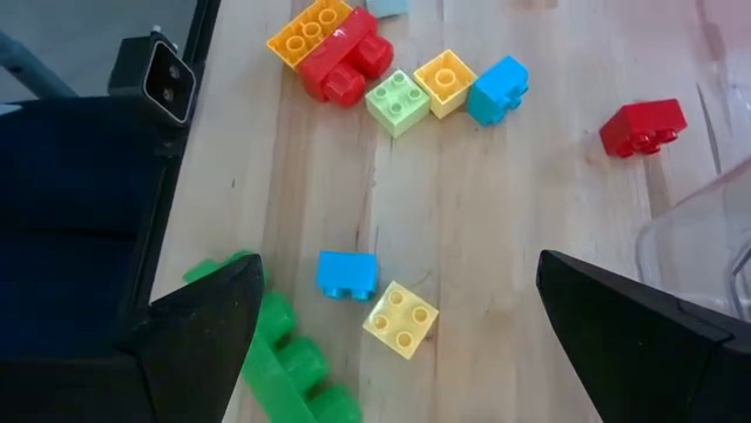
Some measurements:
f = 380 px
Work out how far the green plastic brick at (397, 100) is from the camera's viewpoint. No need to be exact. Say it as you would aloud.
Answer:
twenty-six centimetres
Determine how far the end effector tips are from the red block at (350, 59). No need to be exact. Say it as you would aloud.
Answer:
twenty centimetres
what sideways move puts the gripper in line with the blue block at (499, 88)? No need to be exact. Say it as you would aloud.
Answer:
right seven centimetres
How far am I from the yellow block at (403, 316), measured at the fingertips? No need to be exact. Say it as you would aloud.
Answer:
eleven centimetres
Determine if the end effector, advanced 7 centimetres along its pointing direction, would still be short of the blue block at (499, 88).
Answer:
yes
